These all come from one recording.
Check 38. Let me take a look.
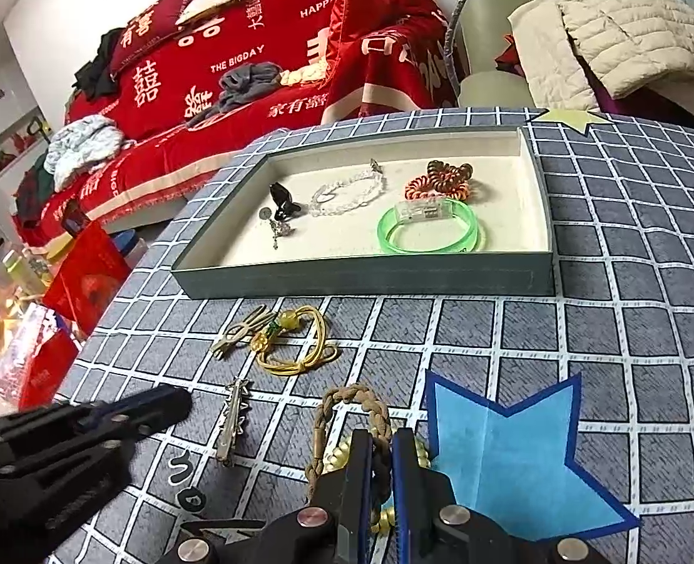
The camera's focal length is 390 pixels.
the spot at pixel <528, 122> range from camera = 0.428 metres
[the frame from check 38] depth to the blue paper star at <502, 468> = 0.154 metres
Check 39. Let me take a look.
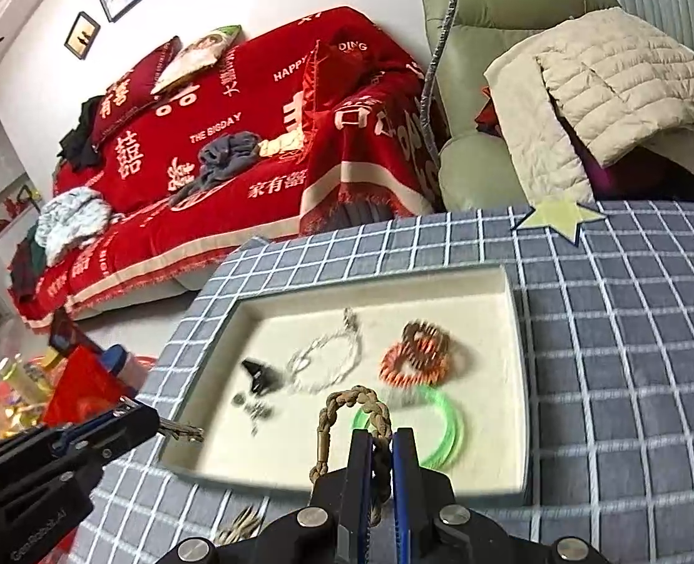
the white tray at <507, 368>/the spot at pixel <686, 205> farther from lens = the spot at pixel <686, 205>
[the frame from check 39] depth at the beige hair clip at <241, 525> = 0.243 metres
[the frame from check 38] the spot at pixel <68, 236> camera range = 0.731 metres
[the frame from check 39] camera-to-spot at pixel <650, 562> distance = 0.125 metres
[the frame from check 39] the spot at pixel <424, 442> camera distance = 0.252 metres
